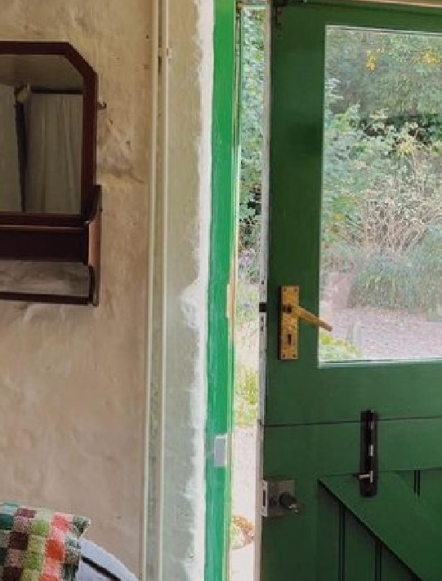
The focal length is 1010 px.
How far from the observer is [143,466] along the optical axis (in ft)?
7.86

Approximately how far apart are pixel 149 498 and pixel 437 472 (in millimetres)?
686

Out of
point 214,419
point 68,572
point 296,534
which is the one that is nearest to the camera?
point 68,572

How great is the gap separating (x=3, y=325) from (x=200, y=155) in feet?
2.05

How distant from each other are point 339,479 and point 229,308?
2.19ft

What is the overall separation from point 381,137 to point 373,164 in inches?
2.4

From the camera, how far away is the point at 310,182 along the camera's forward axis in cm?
211

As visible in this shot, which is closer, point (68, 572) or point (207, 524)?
point (68, 572)

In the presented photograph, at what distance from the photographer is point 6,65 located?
2.38 meters

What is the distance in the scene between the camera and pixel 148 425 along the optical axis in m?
2.40

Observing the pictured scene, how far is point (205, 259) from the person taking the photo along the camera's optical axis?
2550 millimetres

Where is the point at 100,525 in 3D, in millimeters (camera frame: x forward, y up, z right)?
(2399, -568, -290)

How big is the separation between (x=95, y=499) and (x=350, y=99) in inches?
43.4

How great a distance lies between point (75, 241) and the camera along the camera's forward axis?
228 centimetres

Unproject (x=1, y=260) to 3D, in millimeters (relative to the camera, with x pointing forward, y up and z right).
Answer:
(2380, 69, -515)

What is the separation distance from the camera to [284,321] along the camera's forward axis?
6.88ft

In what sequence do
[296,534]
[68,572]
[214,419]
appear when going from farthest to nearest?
[214,419] > [296,534] > [68,572]

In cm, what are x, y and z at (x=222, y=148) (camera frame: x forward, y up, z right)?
(264, 36, 0)

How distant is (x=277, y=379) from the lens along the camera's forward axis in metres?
2.09

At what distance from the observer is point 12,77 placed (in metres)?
2.39

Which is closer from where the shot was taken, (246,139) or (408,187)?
(408,187)

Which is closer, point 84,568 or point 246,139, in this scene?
point 84,568

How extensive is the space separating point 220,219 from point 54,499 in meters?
0.82
